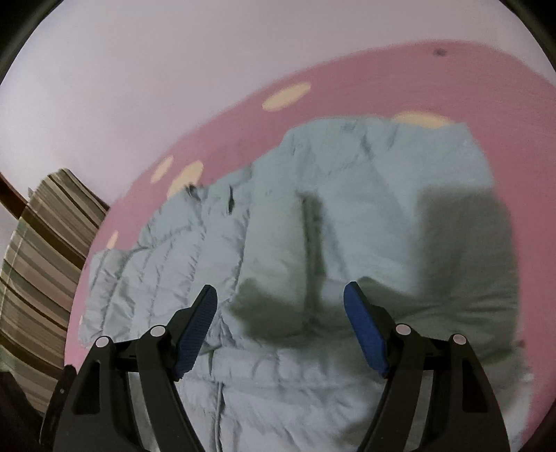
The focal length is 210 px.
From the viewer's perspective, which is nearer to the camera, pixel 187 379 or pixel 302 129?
pixel 187 379

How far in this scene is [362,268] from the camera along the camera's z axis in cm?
13.9

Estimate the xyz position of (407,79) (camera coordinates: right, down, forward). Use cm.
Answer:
(21.0, -25.8, 23.5)

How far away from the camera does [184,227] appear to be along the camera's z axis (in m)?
0.265

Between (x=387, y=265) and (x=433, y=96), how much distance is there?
26.8 cm

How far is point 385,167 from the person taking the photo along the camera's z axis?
17.0 centimetres

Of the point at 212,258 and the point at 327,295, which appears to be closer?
the point at 327,295

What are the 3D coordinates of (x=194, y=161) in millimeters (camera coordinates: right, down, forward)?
(-189, -158, 416)

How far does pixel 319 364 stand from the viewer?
116 mm

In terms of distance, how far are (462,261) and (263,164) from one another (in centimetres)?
23.1

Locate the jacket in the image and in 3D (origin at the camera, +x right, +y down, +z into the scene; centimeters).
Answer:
(347,191), at (5.9, -3.8, 17.9)

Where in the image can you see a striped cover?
(41, 271)

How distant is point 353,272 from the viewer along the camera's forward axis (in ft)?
0.461

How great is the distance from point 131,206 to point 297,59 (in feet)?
2.157

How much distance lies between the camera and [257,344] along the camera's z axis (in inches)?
5.42

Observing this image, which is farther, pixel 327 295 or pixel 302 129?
pixel 302 129

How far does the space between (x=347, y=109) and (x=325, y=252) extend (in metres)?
0.228

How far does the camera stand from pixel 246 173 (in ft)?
0.859

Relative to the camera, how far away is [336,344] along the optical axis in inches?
4.67
